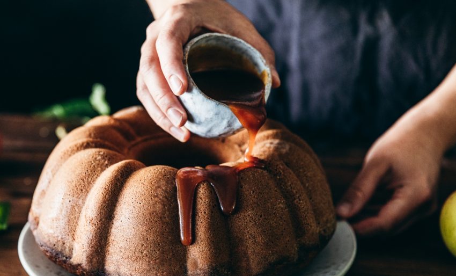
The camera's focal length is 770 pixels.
the small ceramic pitcher at pixel (216, 58) width (real): 7 cm
measured depth of the small ceramic pitcher at pixel (216, 58): 57 cm
Distance (the green leaf at pixel (99, 99), the small ceramic pitcher at pixel (216, 58)): 38 cm
